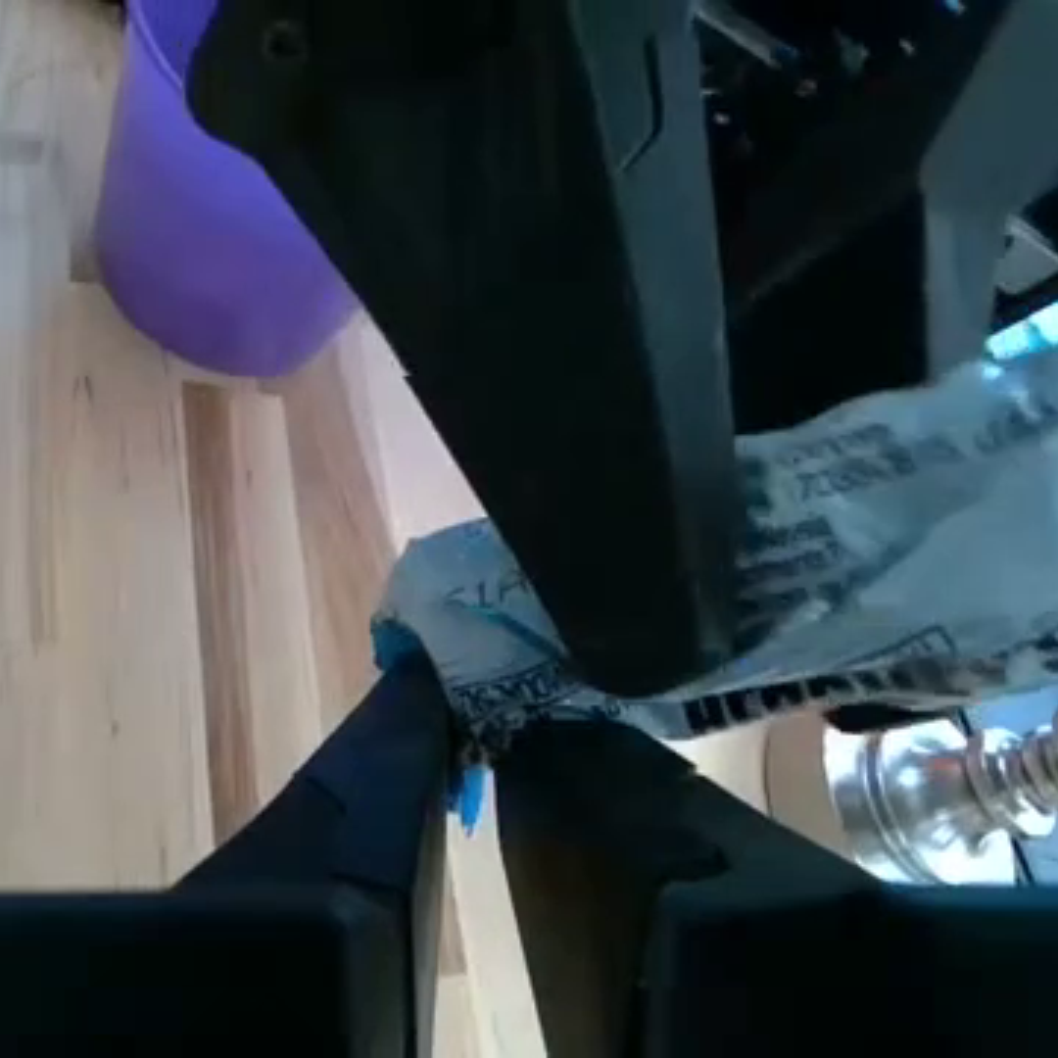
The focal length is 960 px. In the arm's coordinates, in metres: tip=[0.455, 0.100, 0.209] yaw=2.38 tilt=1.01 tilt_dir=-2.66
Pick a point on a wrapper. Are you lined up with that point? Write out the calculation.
Wrapper: pixel (897, 545)
Going straight down, the gripper lands at: (86, 961)
Error right in the image ≈ 0.016 m
Error up in the image ≈ 0.000 m
Image right, in the arm's axes = (cos(yaw), sin(yaw)) = (cos(2.38), sin(2.38)) = (-0.724, 0.690)
Image up, in the arm's axes = (-sin(yaw), cos(yaw)) = (-0.690, -0.724)
Move = error right * image right + error up * image up = 0.016 * (-0.724, 0.690) + 0.000 * (-0.690, -0.724) = (-0.012, 0.011) m
Target = tip + move = (0.455, 0.100) + (-0.012, 0.011) = (0.443, 0.111) m
Distance to move = sqrt((-0.012)^2 + 0.011^2) = 0.016 m
Lined up (within 0.02 m)? 0.016 < 0.02, so yes
